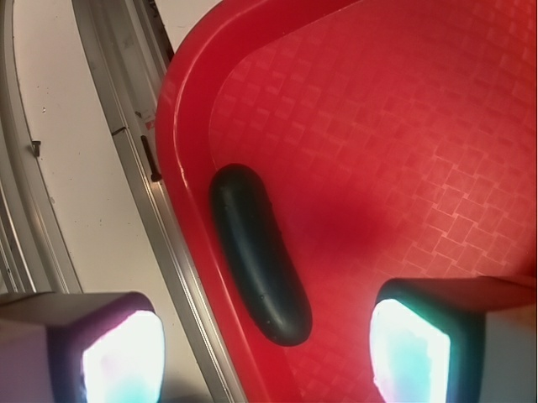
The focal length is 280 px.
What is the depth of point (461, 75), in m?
0.099
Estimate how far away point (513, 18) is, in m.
0.091
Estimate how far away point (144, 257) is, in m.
0.141
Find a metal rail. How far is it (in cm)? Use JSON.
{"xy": [159, 243], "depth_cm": 13.7}
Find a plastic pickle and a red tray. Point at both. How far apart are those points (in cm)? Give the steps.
Plastic pickle: at (258, 252), depth: about 10.0 cm
Red tray: at (403, 125), depth: about 10.5 cm
Gap across the image: about 7.4 cm
Depth gap = 10.5 - 10.0 = 0.5 cm
Total distance = sqrt(gap across the image^2 + depth gap^2) = sqrt(7.4^2 + 0.5^2) = 7.4 cm
